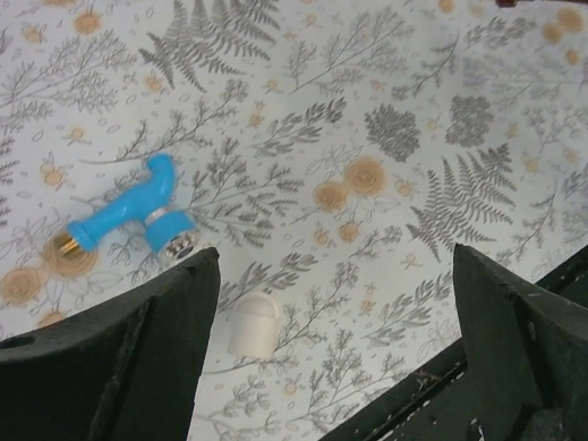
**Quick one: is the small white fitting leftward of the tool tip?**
Yes

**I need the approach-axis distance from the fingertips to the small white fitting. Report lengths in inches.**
2.4 inches

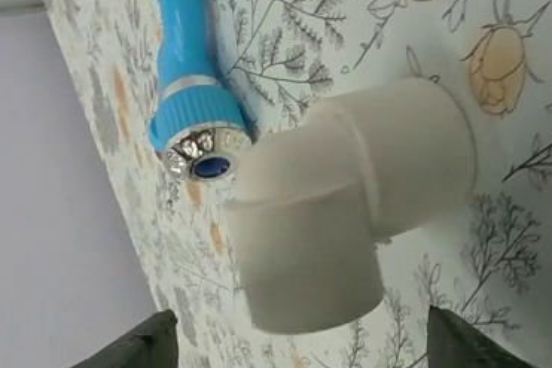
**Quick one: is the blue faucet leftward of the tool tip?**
Yes

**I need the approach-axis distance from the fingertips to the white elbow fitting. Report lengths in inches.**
0.3 inches

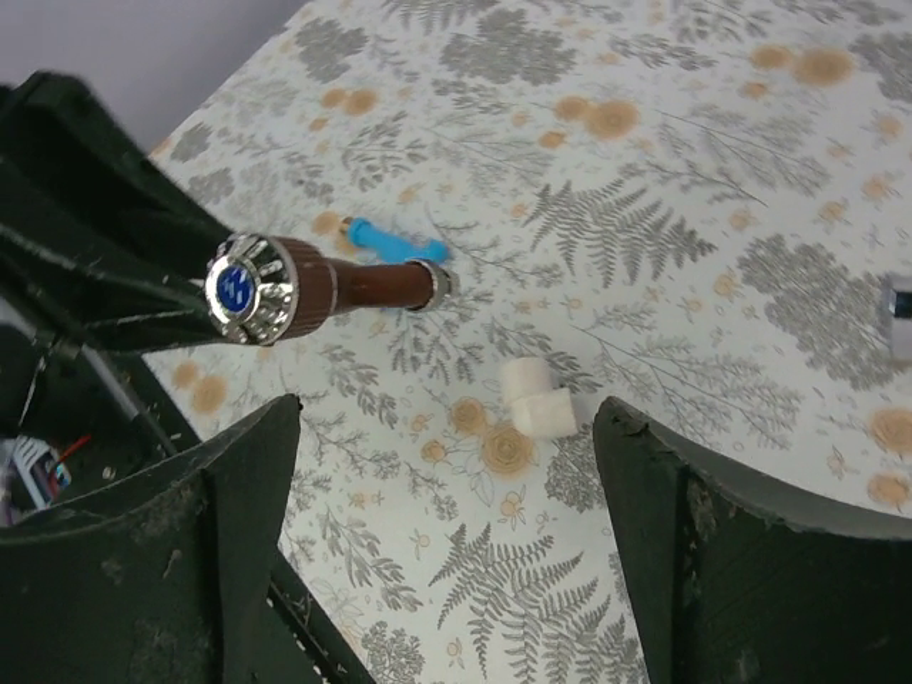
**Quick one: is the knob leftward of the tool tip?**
Yes

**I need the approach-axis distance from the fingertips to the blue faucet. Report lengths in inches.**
12.4 inches

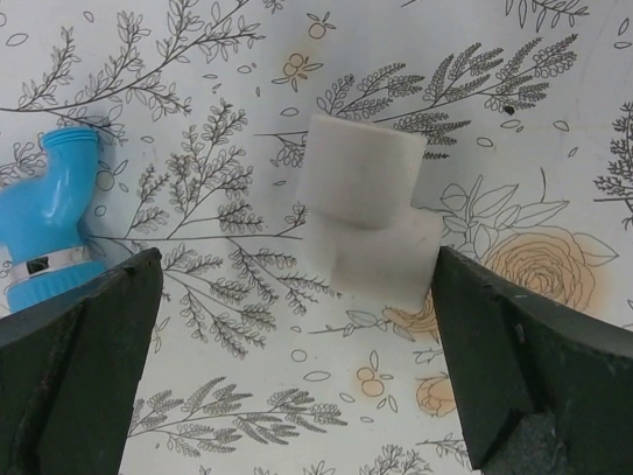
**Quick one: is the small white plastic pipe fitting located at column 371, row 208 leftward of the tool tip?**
No

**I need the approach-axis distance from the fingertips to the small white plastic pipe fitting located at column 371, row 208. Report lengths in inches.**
0.3 inches

